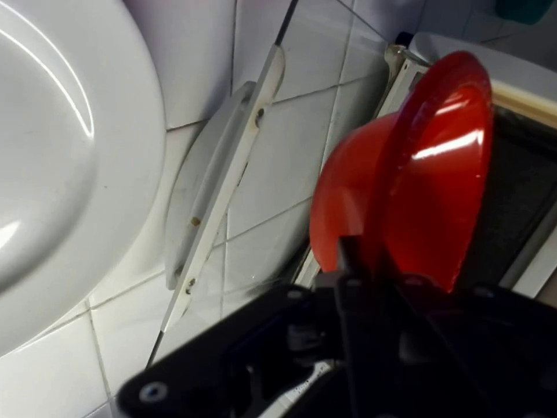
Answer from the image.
Input: camera to pixel (548,200) distance pls
Report lengths in centimeters. Reply in plain English.
Output: 48.8 cm, roughly.
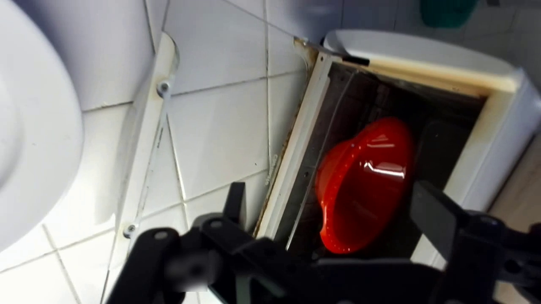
Input: camera to pixel (424,71) distance pls
Report lengths in centimeters. Reply in plain English.
Output: 25.0 cm, roughly.
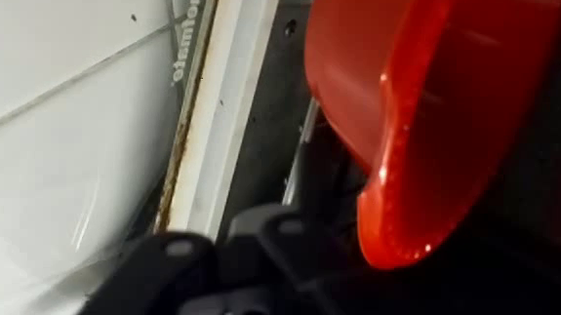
Input: camera to pixel (191,65) distance pls
Report lengths in centimeters. Reply in plain English.
Output: 24.6 cm, roughly.
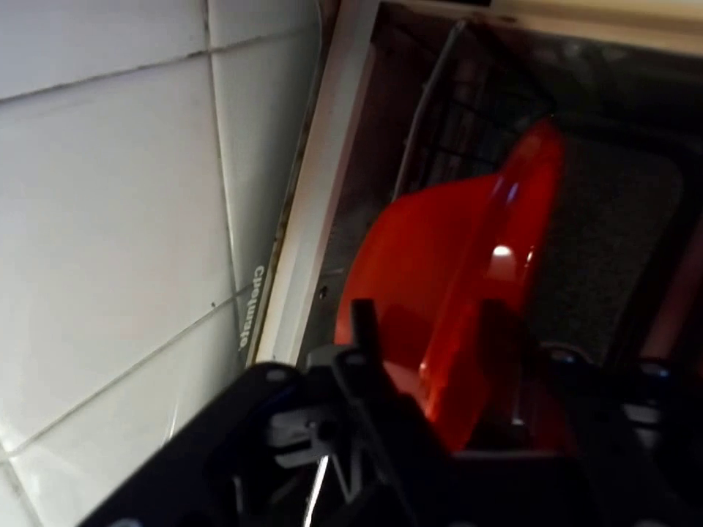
Input: camera to pixel (326,28) distance pls
Report lengths in centimeters. Reply in plain English.
Output: 20.3 cm, roughly.
